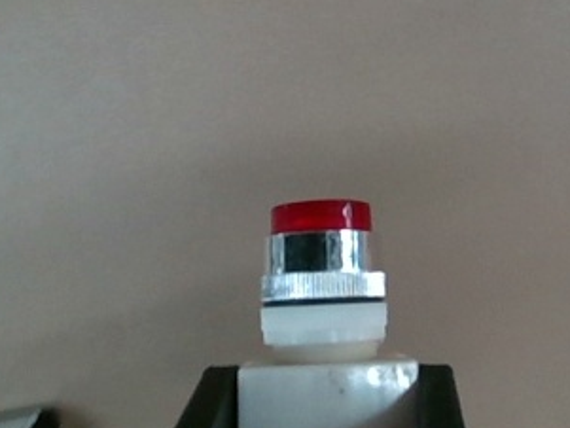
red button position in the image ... (322, 319)
